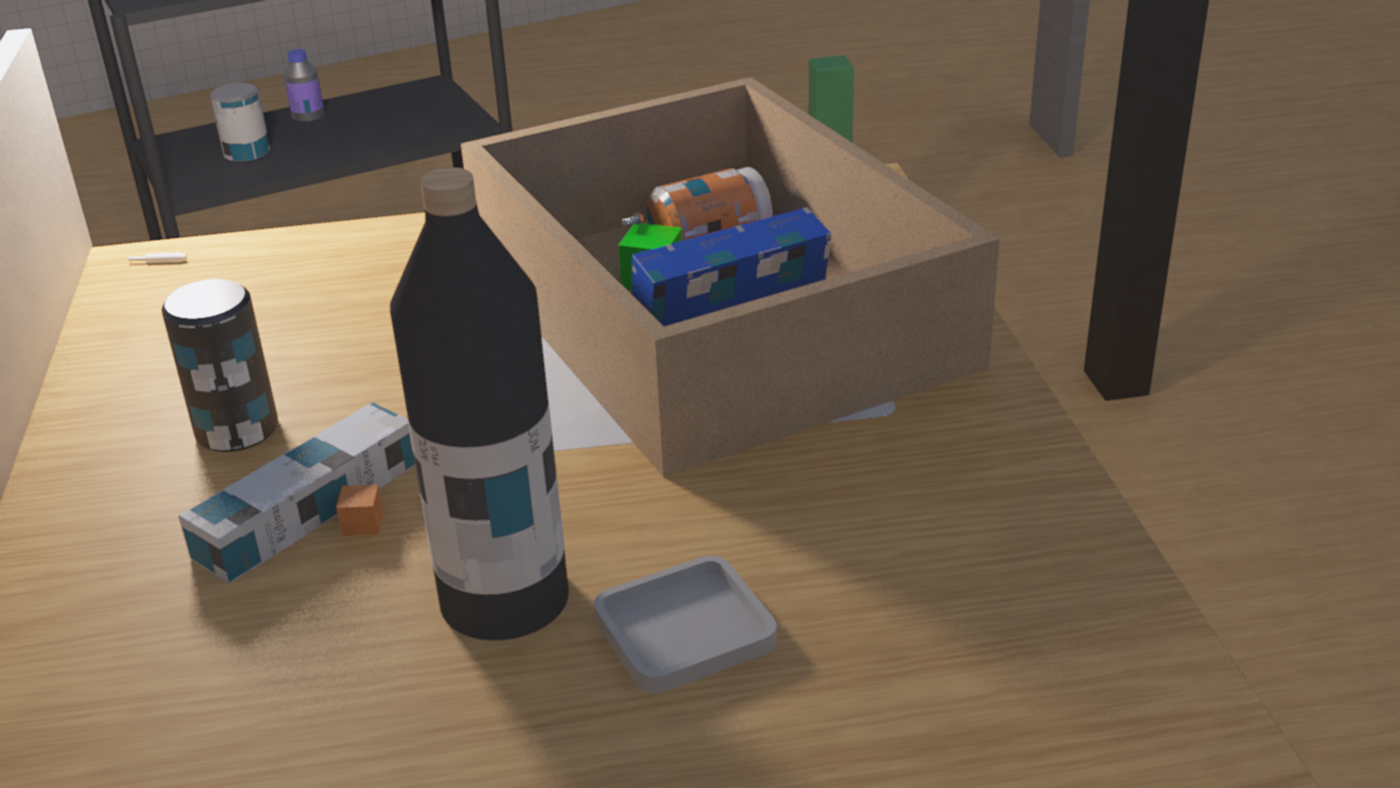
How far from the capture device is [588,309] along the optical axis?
1189 mm

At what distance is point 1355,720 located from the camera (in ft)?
7.183

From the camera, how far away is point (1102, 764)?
0.891m

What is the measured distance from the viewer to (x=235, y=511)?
1060 millimetres

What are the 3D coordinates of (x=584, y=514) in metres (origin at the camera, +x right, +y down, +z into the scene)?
(-0.084, 0.088, 1.109)

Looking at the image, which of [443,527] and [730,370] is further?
[730,370]

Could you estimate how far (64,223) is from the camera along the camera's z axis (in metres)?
1.418

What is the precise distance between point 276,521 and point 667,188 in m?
0.505

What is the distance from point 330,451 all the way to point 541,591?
22.7cm

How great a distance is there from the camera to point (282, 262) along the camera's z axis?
1.455 meters

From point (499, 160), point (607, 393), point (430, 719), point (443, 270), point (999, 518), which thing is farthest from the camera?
point (499, 160)

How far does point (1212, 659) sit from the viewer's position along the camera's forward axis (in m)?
0.961

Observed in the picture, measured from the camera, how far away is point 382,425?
114.4 centimetres

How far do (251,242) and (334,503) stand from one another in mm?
478

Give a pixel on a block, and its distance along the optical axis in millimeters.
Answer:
(360,510), 1085 millimeters

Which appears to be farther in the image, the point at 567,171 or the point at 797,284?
the point at 567,171

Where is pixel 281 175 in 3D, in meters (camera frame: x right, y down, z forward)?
(-0.661, -0.345, 2.404)

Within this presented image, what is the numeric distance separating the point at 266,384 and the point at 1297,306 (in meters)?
2.541
